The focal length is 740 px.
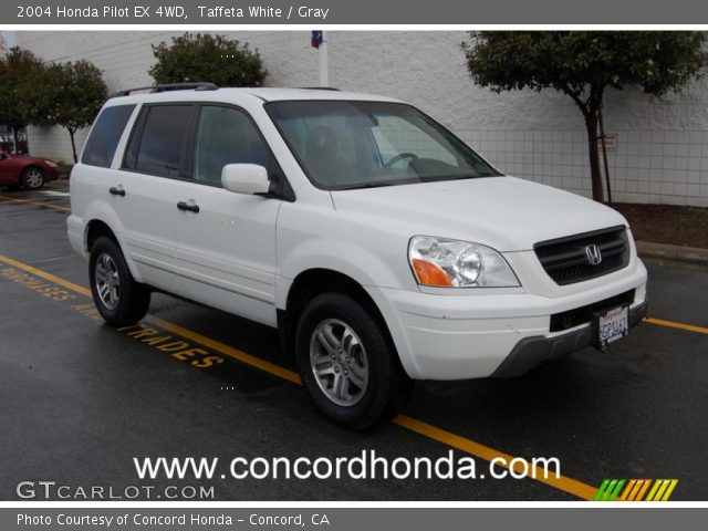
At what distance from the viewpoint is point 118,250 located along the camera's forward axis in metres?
6.09

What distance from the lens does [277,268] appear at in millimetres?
4414

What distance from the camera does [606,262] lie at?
4211 millimetres

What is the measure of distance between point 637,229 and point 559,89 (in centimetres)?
244

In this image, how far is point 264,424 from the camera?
432 cm

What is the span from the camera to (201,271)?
505 cm

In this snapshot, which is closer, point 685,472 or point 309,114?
point 685,472

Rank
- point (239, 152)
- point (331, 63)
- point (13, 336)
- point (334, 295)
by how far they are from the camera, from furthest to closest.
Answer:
1. point (331, 63)
2. point (13, 336)
3. point (239, 152)
4. point (334, 295)

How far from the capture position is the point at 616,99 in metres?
12.3

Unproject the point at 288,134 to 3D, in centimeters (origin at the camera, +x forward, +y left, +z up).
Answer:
(462, 41, 82)

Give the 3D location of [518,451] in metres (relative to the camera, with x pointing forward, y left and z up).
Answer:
(3.92, -0.87, -0.99)

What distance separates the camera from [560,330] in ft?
12.5

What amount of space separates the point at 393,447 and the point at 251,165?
5.94 ft

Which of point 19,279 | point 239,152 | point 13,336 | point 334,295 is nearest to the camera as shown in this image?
point 334,295

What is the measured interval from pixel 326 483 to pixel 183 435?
1016mm

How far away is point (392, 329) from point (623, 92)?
989cm

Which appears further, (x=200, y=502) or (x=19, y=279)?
(x=19, y=279)

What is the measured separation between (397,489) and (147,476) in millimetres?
1265

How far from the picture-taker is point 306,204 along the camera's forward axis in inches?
169

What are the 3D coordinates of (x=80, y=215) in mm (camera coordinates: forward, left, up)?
(6523, 2416, 444)

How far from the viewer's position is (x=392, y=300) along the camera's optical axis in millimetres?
3750

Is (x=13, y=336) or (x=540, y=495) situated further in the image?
(x=13, y=336)

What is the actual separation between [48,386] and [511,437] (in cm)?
310
